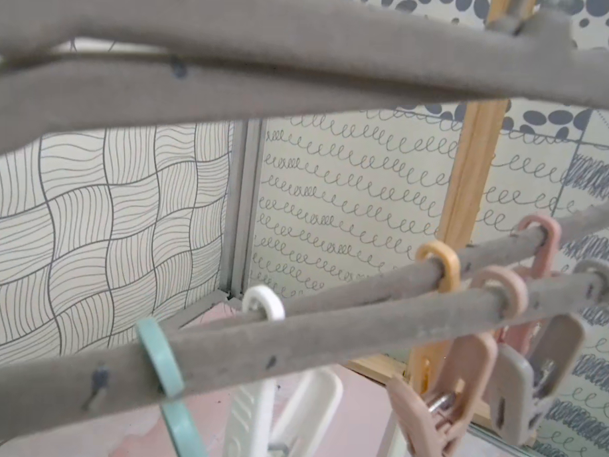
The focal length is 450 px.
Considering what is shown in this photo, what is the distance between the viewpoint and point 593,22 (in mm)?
426

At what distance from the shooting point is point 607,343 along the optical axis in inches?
19.01

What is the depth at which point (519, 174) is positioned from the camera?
1.568 ft

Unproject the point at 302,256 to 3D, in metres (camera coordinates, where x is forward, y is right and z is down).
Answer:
(0.617, -0.008, 0.035)

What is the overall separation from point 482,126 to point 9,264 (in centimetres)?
40.1

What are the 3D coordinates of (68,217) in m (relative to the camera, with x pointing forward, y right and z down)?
(0.376, -0.217, -0.010)

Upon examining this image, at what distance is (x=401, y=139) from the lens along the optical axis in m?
0.52

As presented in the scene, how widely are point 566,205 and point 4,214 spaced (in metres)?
0.49

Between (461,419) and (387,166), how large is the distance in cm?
41.1

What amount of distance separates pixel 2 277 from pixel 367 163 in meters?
0.40

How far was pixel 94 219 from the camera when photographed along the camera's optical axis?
40.5cm

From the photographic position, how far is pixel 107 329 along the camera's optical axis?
462 mm

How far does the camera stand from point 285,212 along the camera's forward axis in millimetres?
612

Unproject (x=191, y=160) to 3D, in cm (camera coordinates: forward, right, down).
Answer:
(51.9, -13.7, -7.6)

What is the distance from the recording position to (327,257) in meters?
0.60

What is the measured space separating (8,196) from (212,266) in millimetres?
330

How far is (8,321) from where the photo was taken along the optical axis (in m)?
0.35

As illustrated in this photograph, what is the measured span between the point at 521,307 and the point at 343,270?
464mm
